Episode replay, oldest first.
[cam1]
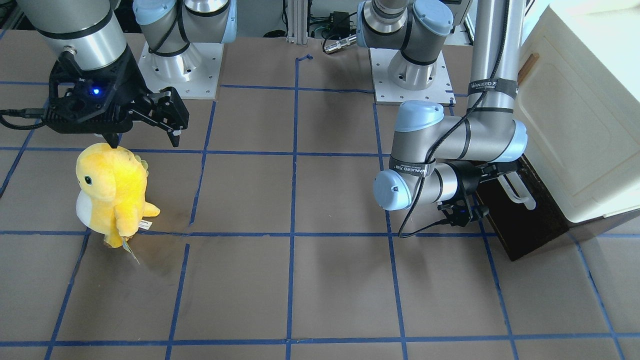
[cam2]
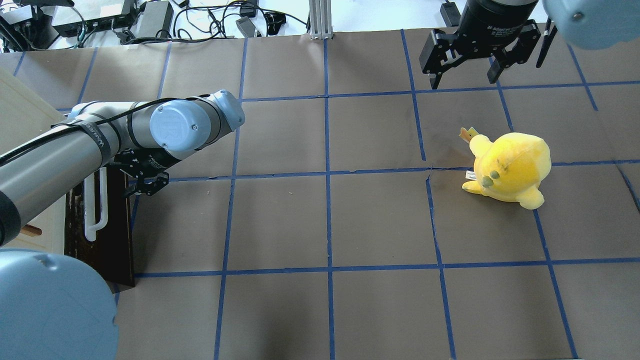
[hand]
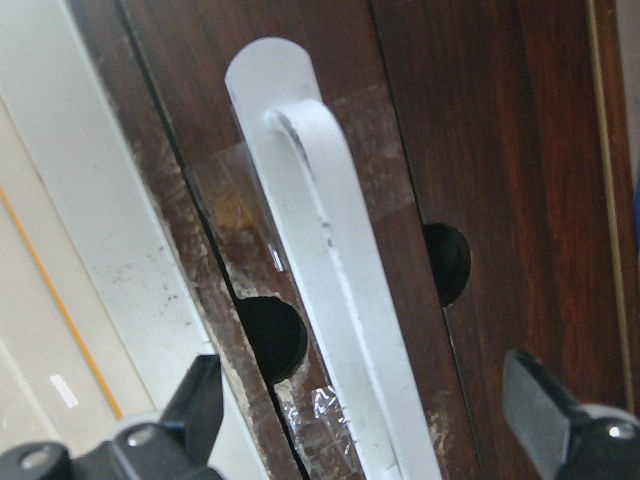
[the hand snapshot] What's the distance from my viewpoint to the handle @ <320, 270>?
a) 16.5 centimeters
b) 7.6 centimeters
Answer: a) 16.5 centimeters
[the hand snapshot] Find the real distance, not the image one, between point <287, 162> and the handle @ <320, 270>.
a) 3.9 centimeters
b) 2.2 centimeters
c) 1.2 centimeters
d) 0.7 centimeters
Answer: a) 3.9 centimeters
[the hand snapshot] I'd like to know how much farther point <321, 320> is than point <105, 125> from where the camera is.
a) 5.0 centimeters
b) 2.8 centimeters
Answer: b) 2.8 centimeters
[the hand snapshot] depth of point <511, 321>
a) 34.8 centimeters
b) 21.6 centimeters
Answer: b) 21.6 centimeters
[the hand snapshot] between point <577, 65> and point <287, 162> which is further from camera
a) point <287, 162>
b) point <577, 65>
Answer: b) point <577, 65>
